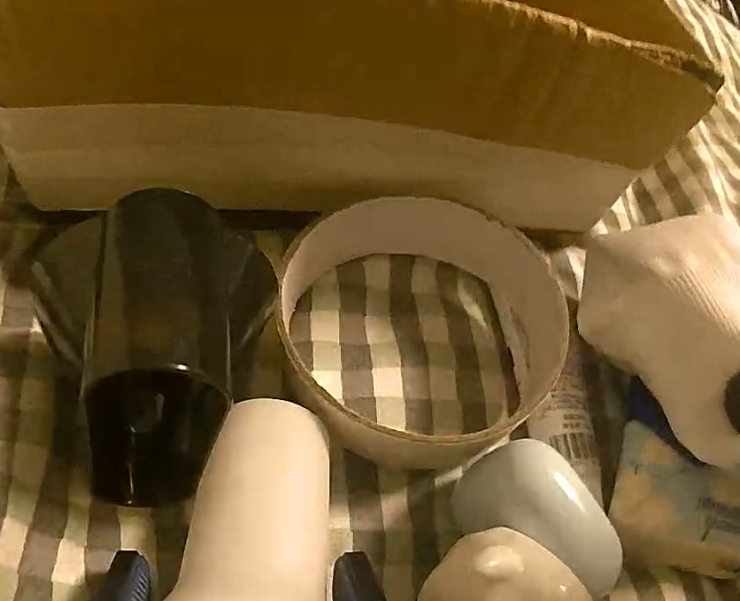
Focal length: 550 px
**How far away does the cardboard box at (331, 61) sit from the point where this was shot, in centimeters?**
12.8 centimeters.

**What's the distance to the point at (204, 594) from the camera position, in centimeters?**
7.9 centimeters.

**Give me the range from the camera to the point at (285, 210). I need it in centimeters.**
18.0 centimeters.

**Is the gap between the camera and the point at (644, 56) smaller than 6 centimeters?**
No.

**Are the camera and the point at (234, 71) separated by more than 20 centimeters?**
No.

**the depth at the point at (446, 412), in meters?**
0.162 meters.

